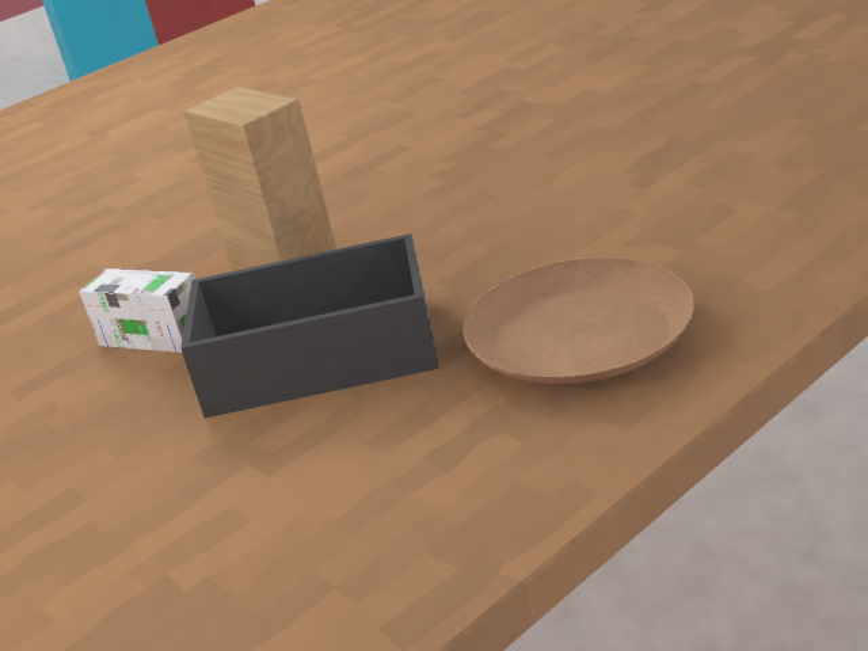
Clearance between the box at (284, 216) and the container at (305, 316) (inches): 1.9 inches
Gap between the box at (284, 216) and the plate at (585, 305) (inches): 6.1 inches
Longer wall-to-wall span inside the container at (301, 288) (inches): 5.6 inches
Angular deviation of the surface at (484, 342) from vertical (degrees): 56 deg
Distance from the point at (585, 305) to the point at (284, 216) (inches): 8.9 inches
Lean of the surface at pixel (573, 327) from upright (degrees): 90 deg
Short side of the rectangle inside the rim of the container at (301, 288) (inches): 3.2 inches
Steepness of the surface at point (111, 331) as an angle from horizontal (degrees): 90 deg
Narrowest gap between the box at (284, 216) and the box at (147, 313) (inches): 2.4 inches
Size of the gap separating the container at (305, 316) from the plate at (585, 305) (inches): 0.8 inches
